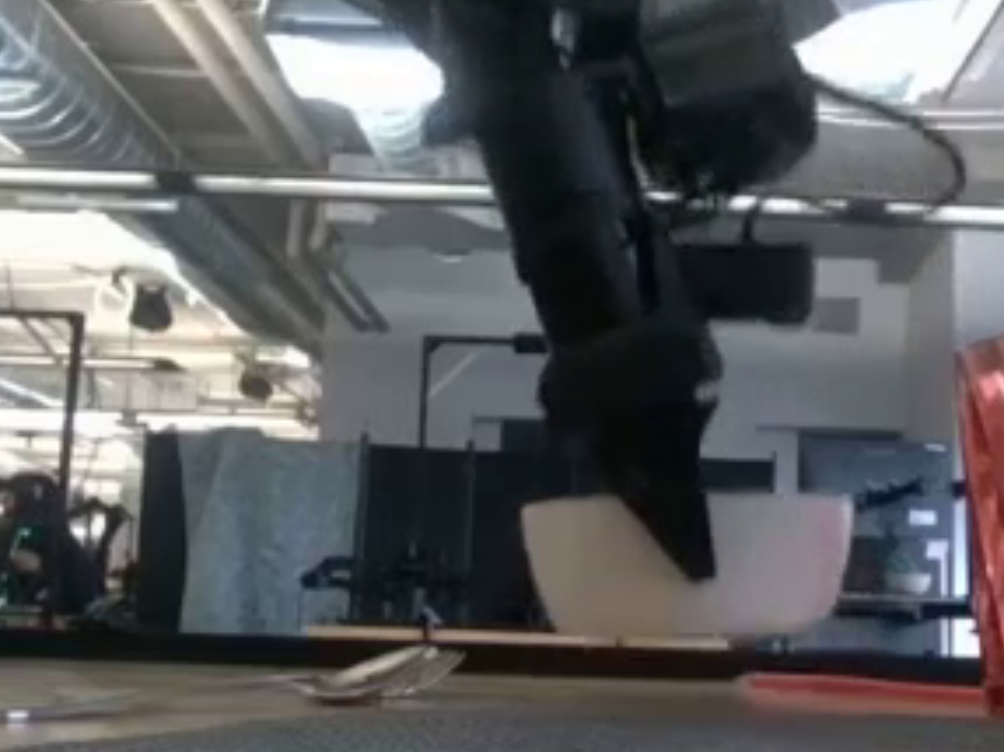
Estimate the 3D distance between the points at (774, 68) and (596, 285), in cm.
11.6
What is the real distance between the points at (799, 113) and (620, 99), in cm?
7.4
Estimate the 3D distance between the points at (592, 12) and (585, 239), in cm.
8.5
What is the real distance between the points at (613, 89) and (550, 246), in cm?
8.1
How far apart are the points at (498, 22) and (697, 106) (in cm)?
8.3
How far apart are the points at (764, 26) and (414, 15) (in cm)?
14.2
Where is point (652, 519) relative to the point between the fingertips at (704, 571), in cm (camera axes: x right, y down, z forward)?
-2.2, -2.2, -1.4
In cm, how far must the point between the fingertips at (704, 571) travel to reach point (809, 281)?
12.5
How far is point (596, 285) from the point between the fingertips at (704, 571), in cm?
12.6
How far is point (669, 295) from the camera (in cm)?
44.0
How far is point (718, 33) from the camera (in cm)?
46.2
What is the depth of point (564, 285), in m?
0.444
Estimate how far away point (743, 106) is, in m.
0.456
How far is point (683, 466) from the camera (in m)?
0.457
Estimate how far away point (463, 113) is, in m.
0.439
